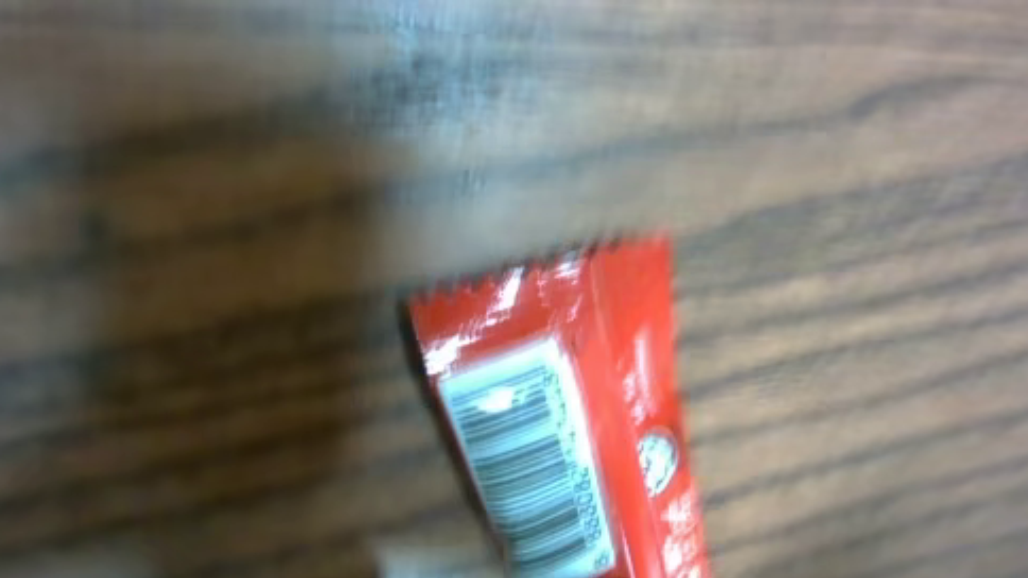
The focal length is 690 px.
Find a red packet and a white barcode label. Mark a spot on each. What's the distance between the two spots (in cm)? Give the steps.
Red packet: at (544, 336), depth: about 9.0 cm
White barcode label: at (512, 396), depth: about 9.0 cm
Gap across the image: about 0.9 cm
Depth gap = 9.0 - 9.0 = 0.0 cm
Distance = sqrt(gap across the image^2 + depth gap^2) = sqrt(0.9^2 + 0.0^2) = 0.9 cm
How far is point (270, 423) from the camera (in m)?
0.086
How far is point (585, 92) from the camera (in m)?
0.087
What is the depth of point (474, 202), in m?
0.086
